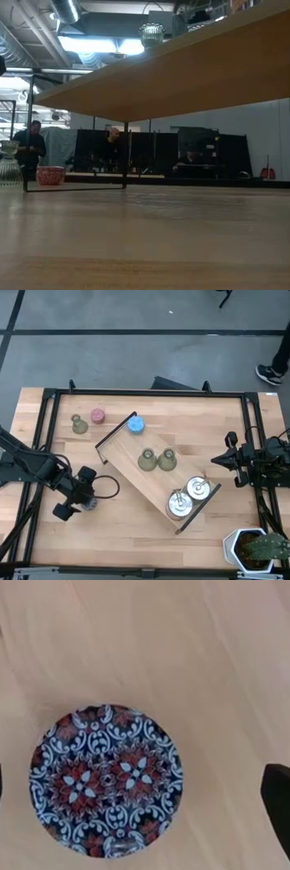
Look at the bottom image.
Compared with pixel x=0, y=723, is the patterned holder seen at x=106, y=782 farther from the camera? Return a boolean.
false
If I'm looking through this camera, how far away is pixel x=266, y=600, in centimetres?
Looks like 20.1 cm.
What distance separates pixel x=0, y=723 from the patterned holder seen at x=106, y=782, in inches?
Estimated: 2.7 in.
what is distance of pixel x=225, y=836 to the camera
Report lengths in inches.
Around 7.7 in.
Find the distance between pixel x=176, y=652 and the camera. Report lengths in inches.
It's about 7.6 in away.
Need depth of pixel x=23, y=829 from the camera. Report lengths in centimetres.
It's about 17.8 cm away.
